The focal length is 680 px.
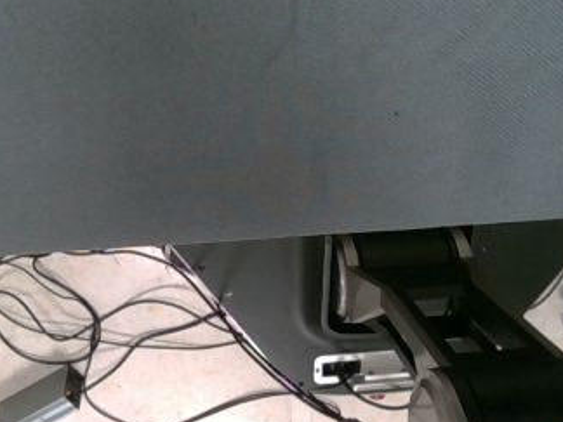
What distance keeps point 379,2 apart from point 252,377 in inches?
51.06

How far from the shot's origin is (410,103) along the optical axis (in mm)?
222

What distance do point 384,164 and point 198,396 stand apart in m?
1.30

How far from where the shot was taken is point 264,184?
0.23 metres

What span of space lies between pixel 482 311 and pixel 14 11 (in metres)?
0.69

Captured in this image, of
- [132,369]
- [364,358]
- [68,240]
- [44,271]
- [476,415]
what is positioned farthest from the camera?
[132,369]

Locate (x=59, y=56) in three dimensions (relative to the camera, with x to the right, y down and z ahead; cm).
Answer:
(-6.5, -4.5, 19.7)

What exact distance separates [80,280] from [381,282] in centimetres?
66.5

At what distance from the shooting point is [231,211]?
9.05 inches

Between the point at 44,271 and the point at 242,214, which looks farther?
the point at 44,271

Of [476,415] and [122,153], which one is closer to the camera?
[122,153]

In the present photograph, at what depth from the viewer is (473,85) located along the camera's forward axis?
222 millimetres

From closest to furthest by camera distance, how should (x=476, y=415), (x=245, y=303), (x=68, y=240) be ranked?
(x=68, y=240), (x=476, y=415), (x=245, y=303)

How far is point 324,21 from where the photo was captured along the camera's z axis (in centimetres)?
20.4

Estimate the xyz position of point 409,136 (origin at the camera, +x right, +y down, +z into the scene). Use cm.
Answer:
(4.0, -2.3, 22.7)

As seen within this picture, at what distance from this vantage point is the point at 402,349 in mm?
759

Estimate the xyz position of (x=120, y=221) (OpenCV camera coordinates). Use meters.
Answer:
(-0.054, 0.004, 0.225)

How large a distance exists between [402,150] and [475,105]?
2.6 centimetres

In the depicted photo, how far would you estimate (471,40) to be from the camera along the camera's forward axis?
215mm

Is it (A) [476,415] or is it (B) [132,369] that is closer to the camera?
(A) [476,415]

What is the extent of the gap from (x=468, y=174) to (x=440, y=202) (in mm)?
13

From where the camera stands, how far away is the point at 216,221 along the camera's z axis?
0.23m

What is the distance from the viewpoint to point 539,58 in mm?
221
